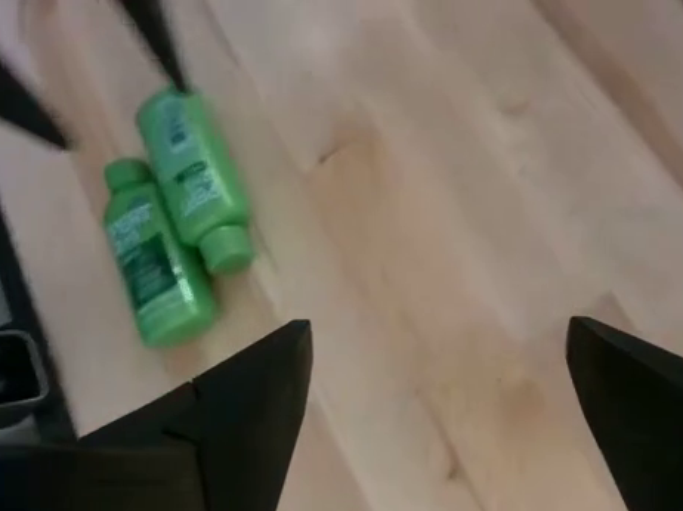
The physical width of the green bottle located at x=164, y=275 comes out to 3.1 centimetres.
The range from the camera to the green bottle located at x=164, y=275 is 22.6 centimetres.
